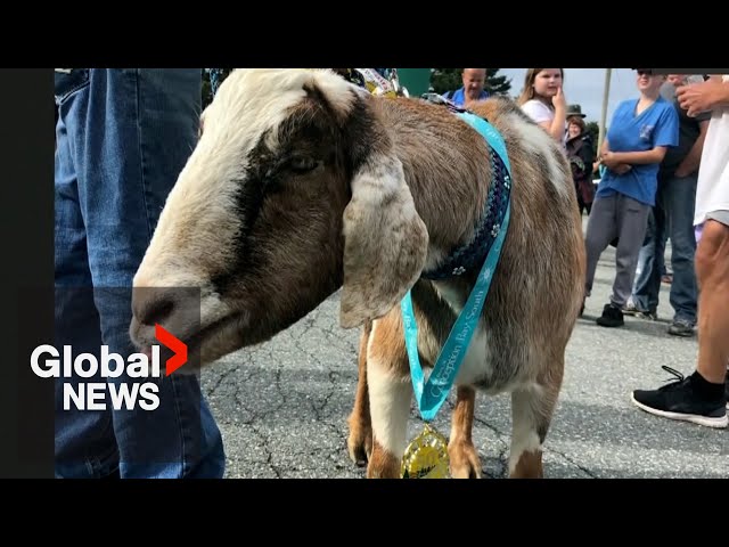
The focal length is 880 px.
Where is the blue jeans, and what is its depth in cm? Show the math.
Pixel: (106, 256)
Edge pixels: (113, 72), (130, 475)
Span in the image = √((130 - 113)² + (475 - 72)²) = 403 px
Physical span ≈ 50.5 cm
Distance = focal length × physical span / span in the image = 880 × 50.5 / 403 = 110.3 cm
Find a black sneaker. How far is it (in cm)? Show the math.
Pixel: (682, 402)
Edge pixels: (633, 391), (728, 417)
Span in the image = √((728 - 633)² + (417 - 391)²) = 98 px
Physical span ≈ 21.2 cm
Distance = focal length × physical span / span in the image = 880 × 21.2 / 98 = 190.4 cm
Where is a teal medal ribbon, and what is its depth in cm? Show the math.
Pixel: (473, 303)
Edge pixels: (425, 419), (500, 135)
Span in the image = √((500 - 425)² + (419 - 135)²) = 294 px
Physical span ≈ 38.3 cm
Distance = focal length × physical span / span in the image = 880 × 38.3 / 294 = 114.6 cm
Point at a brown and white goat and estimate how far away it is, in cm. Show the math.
Pixel: (369, 241)
Edge pixels: (181, 172), (571, 329)
Span in the image = √((571 - 181)² + (329 - 172)²) = 420 px
Physical span ≈ 45.6 cm
Distance = focal length × physical span / span in the image = 880 × 45.6 / 420 = 95.5 cm
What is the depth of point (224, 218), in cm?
89.3
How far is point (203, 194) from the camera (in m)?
0.89
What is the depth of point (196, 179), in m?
0.90
